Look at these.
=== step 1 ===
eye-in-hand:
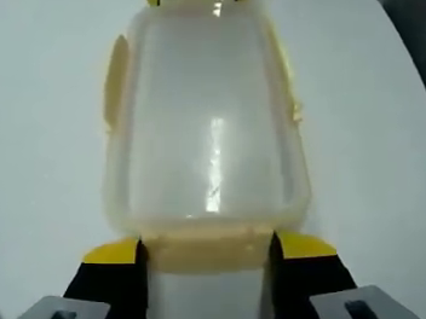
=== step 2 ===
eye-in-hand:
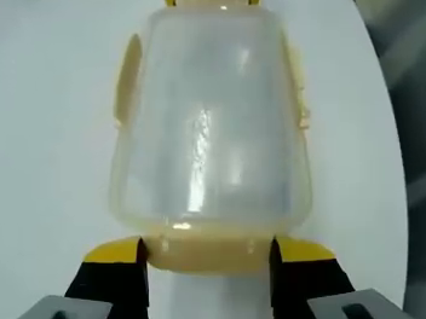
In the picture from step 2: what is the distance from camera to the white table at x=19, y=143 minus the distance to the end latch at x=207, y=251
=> Approximately 0.147 meters.
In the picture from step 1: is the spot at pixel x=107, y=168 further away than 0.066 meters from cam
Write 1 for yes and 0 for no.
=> 1
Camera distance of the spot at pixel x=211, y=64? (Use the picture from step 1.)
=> Depth: 0.172 meters.
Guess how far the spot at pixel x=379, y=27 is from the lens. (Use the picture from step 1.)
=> The spot at pixel x=379, y=27 sits about 0.191 meters away.
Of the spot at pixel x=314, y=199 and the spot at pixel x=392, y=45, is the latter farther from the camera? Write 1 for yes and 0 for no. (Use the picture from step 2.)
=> 1
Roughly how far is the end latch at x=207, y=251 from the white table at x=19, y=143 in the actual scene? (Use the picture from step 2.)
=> They're about 0.293 meters apart.
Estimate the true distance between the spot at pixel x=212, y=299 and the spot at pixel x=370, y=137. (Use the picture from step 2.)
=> It's about 0.211 meters.
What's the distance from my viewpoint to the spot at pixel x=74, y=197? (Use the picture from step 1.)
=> Roughly 0.140 meters from the viewpoint.
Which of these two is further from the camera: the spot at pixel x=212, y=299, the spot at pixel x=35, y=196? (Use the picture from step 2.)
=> The spot at pixel x=35, y=196, by depth.
